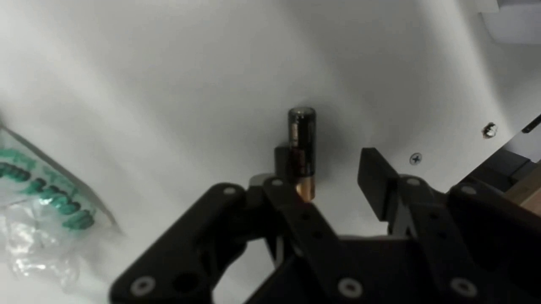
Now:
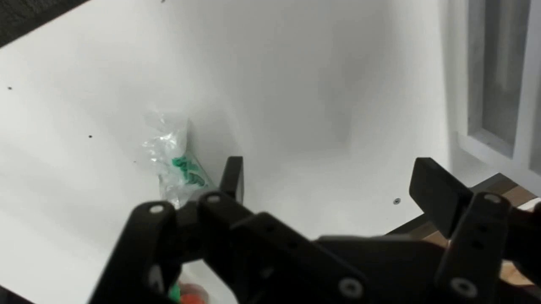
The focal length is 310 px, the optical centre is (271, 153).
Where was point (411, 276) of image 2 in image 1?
on the gripper
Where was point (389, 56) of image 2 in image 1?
out of view
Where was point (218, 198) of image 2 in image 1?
on the gripper
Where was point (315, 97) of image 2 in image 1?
out of view
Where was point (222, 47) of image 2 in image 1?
out of view
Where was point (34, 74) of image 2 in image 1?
out of view
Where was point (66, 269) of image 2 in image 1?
out of view
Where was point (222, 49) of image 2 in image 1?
out of view
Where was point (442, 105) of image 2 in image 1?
out of view
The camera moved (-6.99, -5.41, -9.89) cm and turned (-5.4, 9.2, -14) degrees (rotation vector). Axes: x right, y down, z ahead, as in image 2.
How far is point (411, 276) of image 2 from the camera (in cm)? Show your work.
In image 1: it moves with the camera, so can't triangulate
Estimated depth ≈ 8.1 cm
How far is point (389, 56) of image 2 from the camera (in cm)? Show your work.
In image 1: out of view, so can't triangulate
Estimated depth ≈ 21.7 cm
